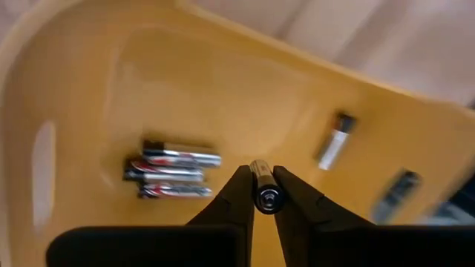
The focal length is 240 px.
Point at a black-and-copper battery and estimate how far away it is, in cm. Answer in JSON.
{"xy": [141, 171], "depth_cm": 14.5}
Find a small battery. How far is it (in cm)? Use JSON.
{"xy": [162, 189], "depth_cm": 15.6}
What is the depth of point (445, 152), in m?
0.139
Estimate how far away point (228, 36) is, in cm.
13.1
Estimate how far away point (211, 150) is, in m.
0.163
